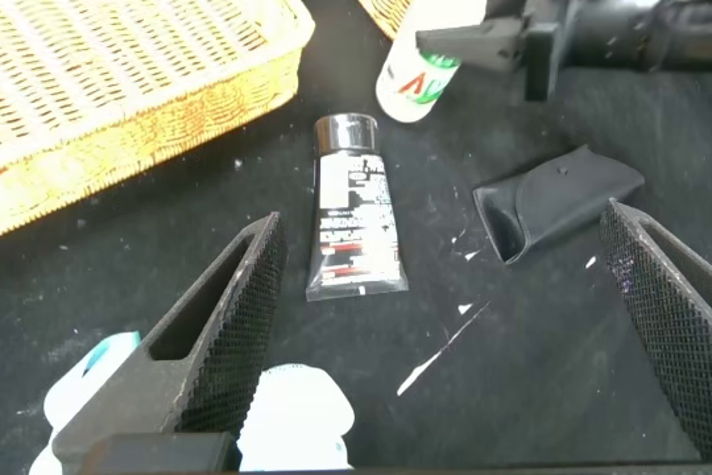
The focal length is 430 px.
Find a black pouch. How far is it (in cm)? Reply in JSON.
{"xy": [541, 203], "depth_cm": 37.0}
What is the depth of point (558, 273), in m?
0.379
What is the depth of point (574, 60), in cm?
26.6
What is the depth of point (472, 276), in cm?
34.7
